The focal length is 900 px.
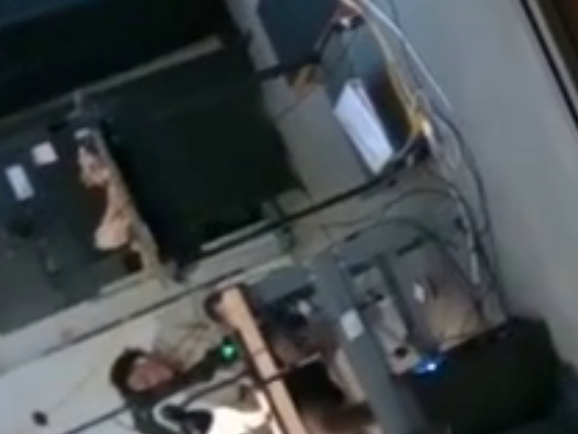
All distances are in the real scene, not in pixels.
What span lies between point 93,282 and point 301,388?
32.26 inches

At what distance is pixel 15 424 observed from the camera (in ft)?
11.77

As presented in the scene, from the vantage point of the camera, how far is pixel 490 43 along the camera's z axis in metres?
2.38

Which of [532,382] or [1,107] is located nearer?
[532,382]

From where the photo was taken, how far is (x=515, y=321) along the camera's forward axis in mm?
3002

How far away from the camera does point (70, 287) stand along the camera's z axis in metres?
3.31

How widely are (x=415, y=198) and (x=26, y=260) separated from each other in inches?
52.25

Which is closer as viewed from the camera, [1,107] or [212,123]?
[212,123]

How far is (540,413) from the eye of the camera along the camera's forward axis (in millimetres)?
2835

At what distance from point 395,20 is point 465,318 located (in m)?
1.04

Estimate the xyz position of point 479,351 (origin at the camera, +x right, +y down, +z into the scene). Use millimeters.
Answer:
(612, 432, 2842)

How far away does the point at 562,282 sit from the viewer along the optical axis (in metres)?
2.53

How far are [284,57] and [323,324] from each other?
1394 mm

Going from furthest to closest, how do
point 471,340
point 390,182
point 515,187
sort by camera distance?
point 390,182
point 471,340
point 515,187

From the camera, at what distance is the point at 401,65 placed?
3078 mm

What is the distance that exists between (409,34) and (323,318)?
980 mm

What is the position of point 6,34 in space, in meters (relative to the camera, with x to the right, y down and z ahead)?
(-1.182, -0.778, 4.420)

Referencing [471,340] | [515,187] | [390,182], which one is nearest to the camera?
[515,187]

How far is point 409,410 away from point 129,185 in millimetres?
1314

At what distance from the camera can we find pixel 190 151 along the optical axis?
3506 millimetres

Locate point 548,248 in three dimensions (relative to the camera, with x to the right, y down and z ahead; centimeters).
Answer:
(75.0, 8.7, 253.3)

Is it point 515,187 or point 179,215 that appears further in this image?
point 179,215

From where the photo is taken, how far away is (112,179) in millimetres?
3297
